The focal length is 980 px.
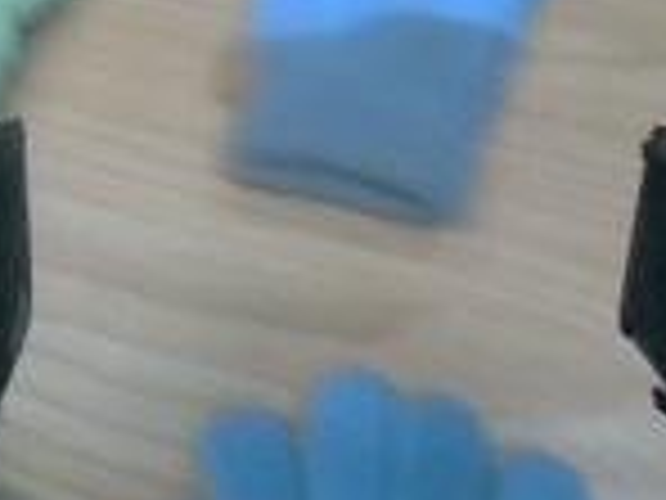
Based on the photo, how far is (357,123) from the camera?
0.231 meters

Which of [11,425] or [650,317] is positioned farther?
[11,425]

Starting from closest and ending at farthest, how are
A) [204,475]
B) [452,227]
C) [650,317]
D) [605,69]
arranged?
[650,317]
[204,475]
[452,227]
[605,69]

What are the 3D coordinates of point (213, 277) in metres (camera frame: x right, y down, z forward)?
(-0.028, 0.006, 0.226)

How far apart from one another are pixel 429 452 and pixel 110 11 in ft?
0.482

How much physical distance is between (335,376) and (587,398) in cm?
5.5

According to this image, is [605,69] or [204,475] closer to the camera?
[204,475]

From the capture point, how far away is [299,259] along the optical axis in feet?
0.757

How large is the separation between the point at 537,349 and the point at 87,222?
0.351ft

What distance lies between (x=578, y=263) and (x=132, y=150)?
111mm

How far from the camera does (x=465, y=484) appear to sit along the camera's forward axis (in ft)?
0.658

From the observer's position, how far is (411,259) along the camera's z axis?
0.234m

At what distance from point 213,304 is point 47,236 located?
0.043 meters

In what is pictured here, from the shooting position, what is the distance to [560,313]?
231 millimetres

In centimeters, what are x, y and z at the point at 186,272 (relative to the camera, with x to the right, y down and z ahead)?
(-3.4, 0.5, 22.6)

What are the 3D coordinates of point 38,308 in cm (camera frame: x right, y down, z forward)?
(-6.7, 1.3, 21.7)

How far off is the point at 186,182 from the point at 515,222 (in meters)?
0.080

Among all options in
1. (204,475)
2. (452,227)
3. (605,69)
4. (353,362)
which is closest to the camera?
(204,475)

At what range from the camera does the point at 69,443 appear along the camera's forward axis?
20.3cm

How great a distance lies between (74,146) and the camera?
240 millimetres

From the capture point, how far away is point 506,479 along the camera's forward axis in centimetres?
20.2

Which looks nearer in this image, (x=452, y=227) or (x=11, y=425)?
(x=11, y=425)

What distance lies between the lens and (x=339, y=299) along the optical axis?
22.6 cm
